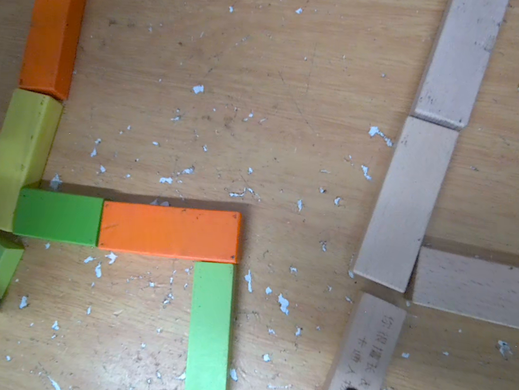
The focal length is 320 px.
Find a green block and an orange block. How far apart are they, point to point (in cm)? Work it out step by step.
Green block: pixel (212, 274), depth ≈ 19.0 cm
Orange block: pixel (146, 229), depth ≈ 19.7 cm
Difference in the image plane ≈ 4.9 cm
Depth difference = 19.7 − 19.0 = 0.7 cm
Distance = √(difference in the image plane² + depth difference²) = √(4.9² + 0.7²) = 4.9 cm
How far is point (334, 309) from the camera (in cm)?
18.9
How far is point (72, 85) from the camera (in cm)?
23.2
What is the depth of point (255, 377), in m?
0.19
